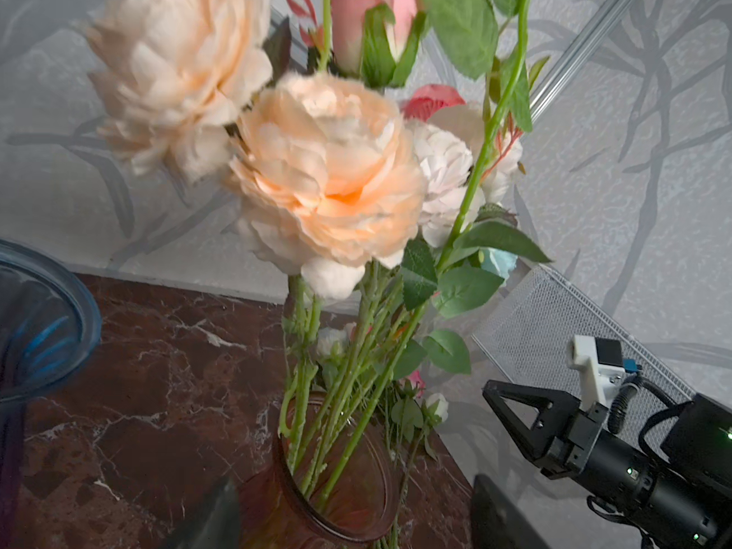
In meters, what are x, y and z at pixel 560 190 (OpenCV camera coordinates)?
(0.396, -0.161, 0.789)

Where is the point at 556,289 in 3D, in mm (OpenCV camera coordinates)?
(358, 28, 723)

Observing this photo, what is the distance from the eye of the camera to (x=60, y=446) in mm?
339

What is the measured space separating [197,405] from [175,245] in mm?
256

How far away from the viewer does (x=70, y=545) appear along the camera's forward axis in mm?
294

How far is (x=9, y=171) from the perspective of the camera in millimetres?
421

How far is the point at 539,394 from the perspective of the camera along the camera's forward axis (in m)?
0.392

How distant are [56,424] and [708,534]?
0.585 m

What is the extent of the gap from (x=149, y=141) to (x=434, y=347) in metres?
0.225

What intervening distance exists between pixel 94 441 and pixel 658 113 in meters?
0.969

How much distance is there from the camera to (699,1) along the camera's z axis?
2.276 ft

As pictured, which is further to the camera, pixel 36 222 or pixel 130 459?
pixel 36 222

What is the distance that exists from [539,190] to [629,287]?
24.8 cm

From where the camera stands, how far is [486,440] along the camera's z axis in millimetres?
792

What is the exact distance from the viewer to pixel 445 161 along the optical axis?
0.209 metres

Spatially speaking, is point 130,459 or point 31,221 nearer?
point 130,459

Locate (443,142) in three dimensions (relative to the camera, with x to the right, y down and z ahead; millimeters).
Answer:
(42, -68, 212)

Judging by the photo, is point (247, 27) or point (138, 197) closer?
point (247, 27)

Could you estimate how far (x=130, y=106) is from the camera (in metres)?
0.107

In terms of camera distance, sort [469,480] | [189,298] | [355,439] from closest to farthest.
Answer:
1. [355,439]
2. [189,298]
3. [469,480]

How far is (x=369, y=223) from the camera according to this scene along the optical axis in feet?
0.402

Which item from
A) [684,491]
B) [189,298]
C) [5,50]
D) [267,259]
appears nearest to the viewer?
[267,259]

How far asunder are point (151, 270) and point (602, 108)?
0.882m
